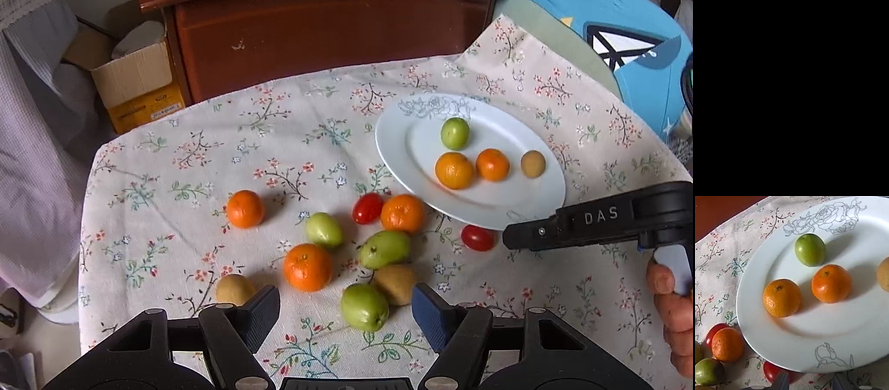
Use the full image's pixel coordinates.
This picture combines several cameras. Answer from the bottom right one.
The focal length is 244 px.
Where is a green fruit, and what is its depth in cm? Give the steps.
Location: (810, 250)
Edges: (810, 233), (810, 267)
Span in pixels = 267 - 233 = 34 px
True span ≈ 3.2 cm
Depth = focal length · true span / span in pixels = 244 · 3.2 / 34 = 23.0 cm
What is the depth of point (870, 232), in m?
0.231
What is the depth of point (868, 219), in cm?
23.9
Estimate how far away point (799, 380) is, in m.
0.187
